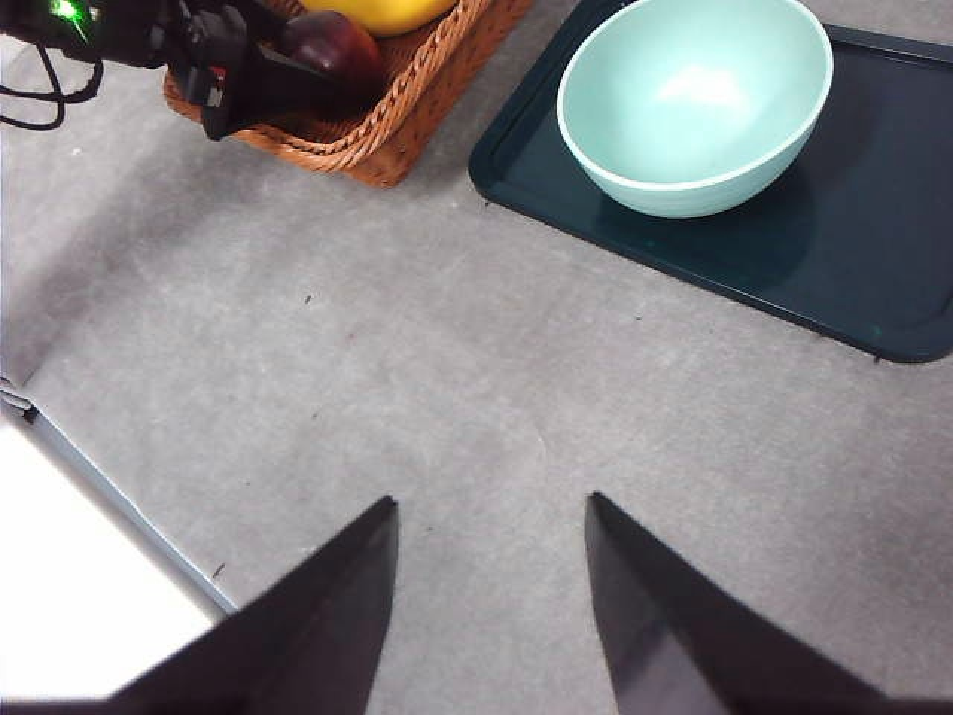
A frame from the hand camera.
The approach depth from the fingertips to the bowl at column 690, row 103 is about 28.1 centimeters.
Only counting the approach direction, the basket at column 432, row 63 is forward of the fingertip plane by 29.2 centimeters.
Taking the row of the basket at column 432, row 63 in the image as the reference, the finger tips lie below it.
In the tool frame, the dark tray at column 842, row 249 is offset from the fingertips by 16.1 centimeters to the right, 0.6 centimeters up and 20.1 centimeters forward.
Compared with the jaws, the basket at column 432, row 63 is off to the left.
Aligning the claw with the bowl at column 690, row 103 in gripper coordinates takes 10.8 centimeters to the right and 6.7 centimeters up.
